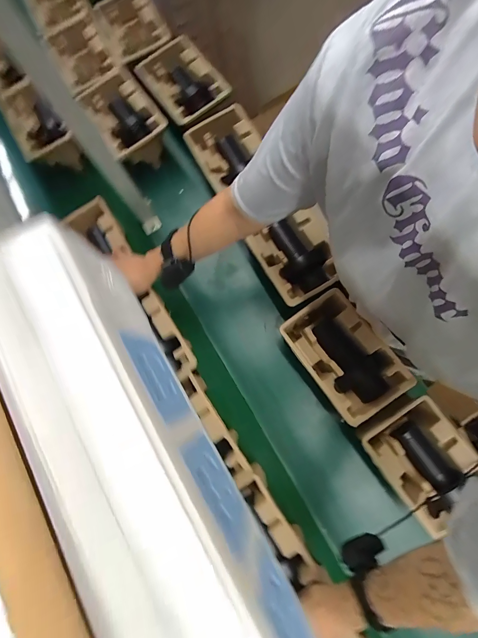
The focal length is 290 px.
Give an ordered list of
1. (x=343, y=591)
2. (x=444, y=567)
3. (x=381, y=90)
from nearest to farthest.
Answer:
1. (x=381, y=90)
2. (x=444, y=567)
3. (x=343, y=591)

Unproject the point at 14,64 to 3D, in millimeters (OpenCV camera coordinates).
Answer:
(-521, -591, 667)

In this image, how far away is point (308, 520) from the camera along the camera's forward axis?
2.349 feet

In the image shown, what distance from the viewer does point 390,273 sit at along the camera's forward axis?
0.271 meters

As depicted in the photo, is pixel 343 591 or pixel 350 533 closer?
pixel 343 591

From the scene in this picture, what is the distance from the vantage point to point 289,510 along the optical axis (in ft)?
2.415

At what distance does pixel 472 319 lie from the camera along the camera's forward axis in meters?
0.216

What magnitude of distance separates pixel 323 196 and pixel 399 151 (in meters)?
0.090

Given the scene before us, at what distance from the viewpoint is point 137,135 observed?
2.238 feet

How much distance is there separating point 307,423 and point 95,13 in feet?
4.076

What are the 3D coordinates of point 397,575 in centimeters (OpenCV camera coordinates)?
(19.3, 31.1, 34.8)

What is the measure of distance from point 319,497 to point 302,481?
0.055 metres

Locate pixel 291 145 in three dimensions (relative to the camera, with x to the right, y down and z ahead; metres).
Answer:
(0.051, -0.169, 0.280)

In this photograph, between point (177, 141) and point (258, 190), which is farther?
point (177, 141)

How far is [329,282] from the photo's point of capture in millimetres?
567

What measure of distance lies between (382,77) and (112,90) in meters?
0.762

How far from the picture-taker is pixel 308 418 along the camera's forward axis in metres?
0.903

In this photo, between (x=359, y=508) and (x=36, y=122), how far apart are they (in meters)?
1.301

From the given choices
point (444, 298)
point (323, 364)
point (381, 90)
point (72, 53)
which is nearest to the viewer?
point (381, 90)

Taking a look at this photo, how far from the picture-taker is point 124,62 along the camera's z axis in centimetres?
70.1

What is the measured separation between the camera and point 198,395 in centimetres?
56.1

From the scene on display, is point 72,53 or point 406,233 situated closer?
point 406,233

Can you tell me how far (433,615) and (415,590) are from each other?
0.072ft
